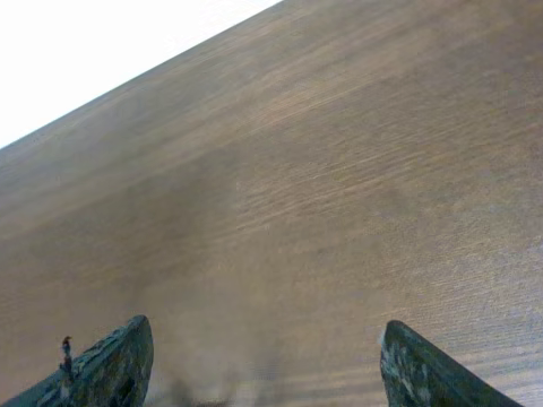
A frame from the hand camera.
How far from the camera would you say pixel (325, 26) is?
A. 23.4 centimeters
B. 64.4 centimeters
C. 106.8 centimeters
D. 38.8 centimeters
=> D
How much distance separates the camera from pixel (321, 54)?
A. 38.1 centimeters
B. 17.5 centimeters
C. 8.0 centimeters
=> A
Depth of pixel (61, 209) from the viewer?
A. 46.4 centimeters
B. 92.8 centimeters
=> A
